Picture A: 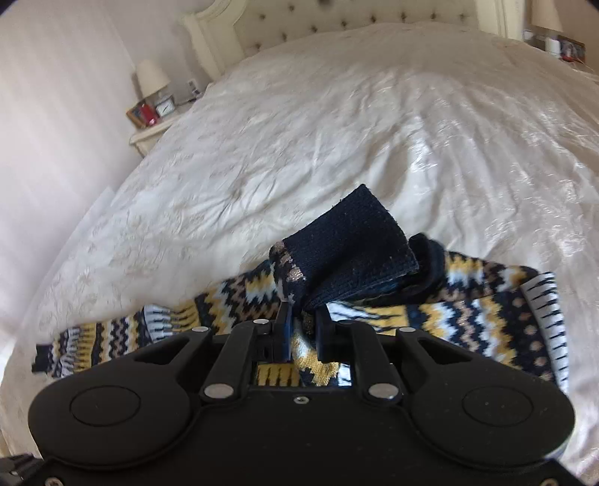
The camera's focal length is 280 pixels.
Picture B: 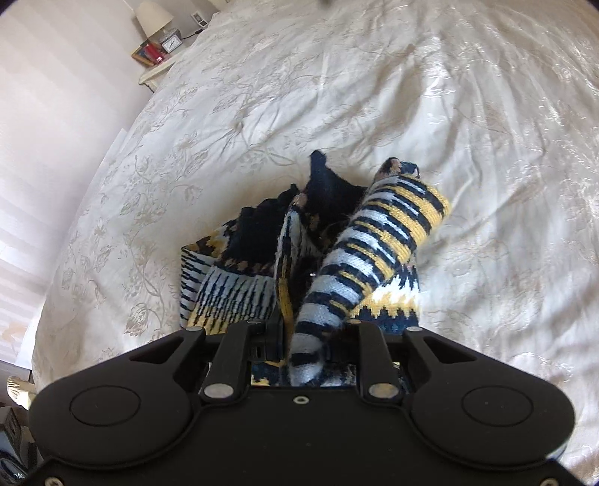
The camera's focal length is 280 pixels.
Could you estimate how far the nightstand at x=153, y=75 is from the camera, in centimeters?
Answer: 116.8
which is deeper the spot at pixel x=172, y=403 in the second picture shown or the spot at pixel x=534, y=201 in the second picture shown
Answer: spot at pixel x=534, y=201 in the second picture shown
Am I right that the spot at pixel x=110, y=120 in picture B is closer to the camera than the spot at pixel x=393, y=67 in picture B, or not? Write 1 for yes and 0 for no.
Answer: 0
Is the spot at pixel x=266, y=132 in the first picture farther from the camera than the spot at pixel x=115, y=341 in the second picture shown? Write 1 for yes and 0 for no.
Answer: 1
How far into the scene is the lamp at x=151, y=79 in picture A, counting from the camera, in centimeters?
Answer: 123.7
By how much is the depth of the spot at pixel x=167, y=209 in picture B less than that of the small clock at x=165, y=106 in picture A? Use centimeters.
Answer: 92.0
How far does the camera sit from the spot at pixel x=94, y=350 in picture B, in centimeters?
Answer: 35.6
